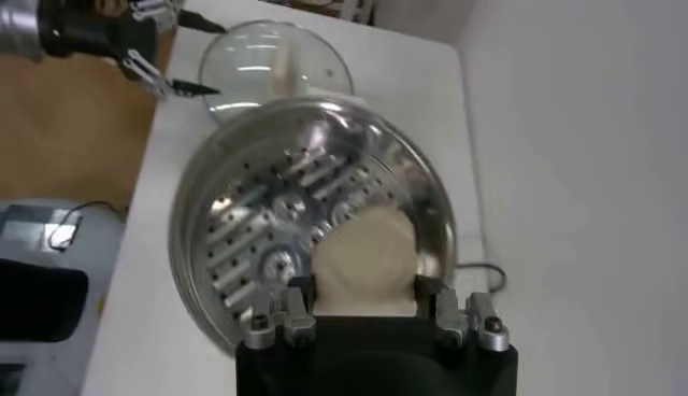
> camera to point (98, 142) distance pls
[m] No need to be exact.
1.32 m
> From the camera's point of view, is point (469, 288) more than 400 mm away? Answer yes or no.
yes
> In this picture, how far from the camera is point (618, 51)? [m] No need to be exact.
0.45 m
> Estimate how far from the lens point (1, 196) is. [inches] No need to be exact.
47 in
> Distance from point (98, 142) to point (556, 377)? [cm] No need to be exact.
155 cm
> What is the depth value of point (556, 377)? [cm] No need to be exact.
48 cm
